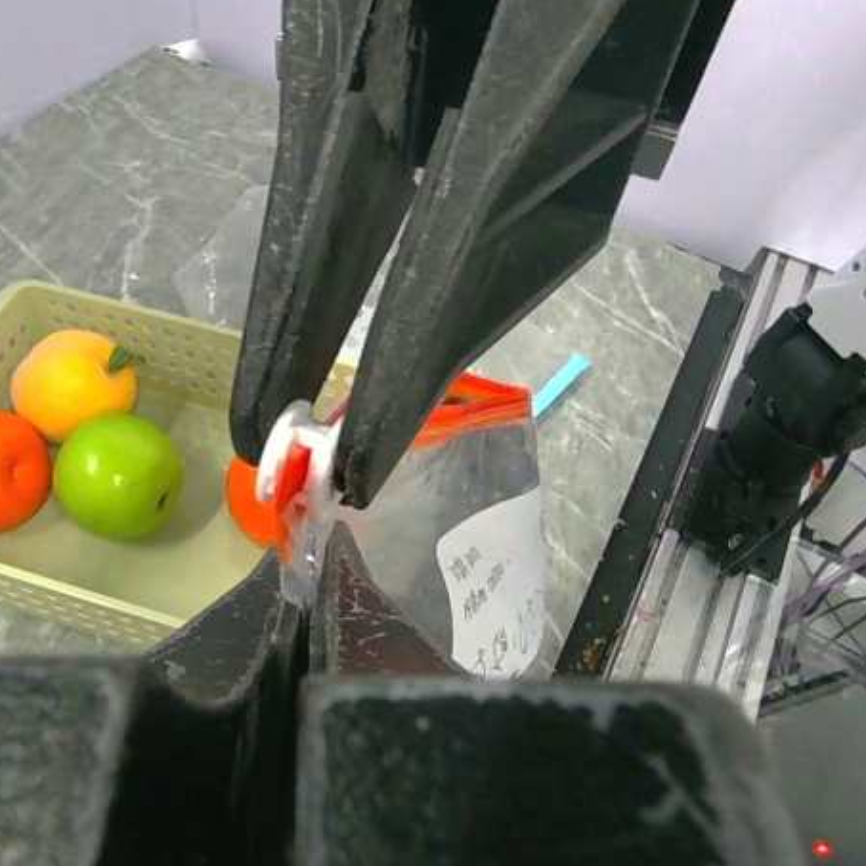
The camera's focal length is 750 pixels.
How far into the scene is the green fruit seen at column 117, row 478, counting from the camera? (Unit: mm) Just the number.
453
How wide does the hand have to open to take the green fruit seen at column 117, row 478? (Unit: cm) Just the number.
7.7
